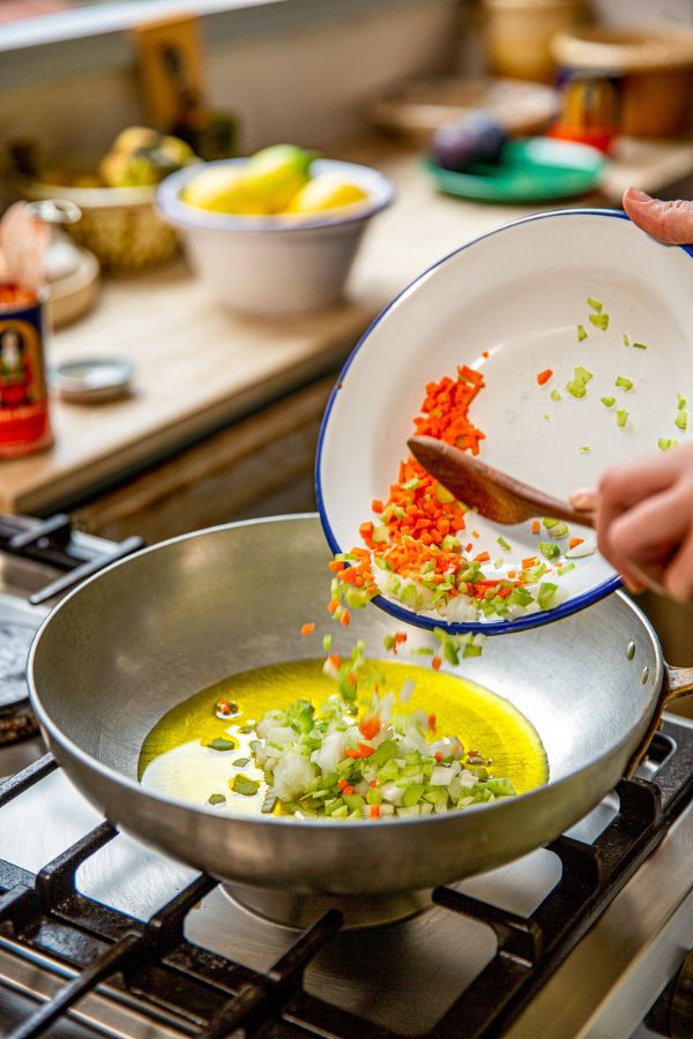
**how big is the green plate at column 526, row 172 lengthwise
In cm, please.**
19 centimetres.

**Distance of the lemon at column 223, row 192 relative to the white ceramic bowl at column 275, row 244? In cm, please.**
8 centimetres.

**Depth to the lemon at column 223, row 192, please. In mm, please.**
1820 millimetres.

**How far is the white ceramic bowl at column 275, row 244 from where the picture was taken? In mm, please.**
1780 millimetres.

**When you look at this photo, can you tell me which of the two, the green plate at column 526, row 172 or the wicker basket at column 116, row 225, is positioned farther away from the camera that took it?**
The green plate.

